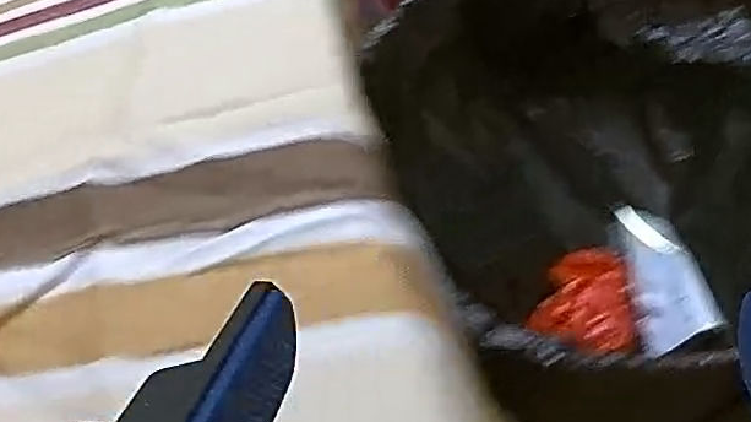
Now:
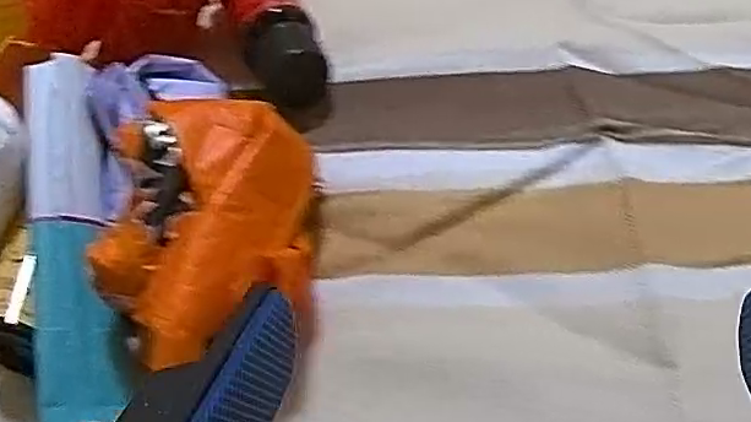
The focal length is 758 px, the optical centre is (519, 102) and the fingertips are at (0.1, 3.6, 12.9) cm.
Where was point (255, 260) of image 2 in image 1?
out of view
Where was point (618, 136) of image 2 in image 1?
[111, 241]
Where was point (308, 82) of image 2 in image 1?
out of view
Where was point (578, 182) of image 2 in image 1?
[68, 289]
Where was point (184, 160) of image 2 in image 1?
out of view
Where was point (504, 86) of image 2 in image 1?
[47, 207]
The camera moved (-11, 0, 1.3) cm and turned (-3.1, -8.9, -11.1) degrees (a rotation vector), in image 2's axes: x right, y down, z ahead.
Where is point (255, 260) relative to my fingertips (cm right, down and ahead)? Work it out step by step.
Match in image 1: out of view, so can't triangulate
Depth ≈ 13.5 cm
Right of the camera ≈ -5.0 cm
Down from the camera ≈ 3.0 cm
Offset = (right, down, depth) - fingertips = (-5.0, 3.0, 13.5) - (0.1, 3.6, 12.9) = (-5.1, -0.6, 0.6) cm
Would closing now pinch that exact spot? no
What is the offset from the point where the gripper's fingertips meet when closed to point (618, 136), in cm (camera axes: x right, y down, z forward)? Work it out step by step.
Match in image 1: (111, 241)
Lens distortion: too large to triangulate
Depth ≈ 18.5 cm
Right of the camera = (x - centre x) * depth / focal length = (618 - 519) * 18.5 / 758 = 2.4 cm
Down from the camera = (y - centre y) * depth / focal length = (136 - 102) * 18.5 / 758 = 0.8 cm
Offset = (right, down, depth) - fingertips = (2.4, 0.8, 18.5) - (0.1, 3.6, 12.9) = (2.3, -2.8, 5.6) cm
Would closing now pinch that exact spot? no
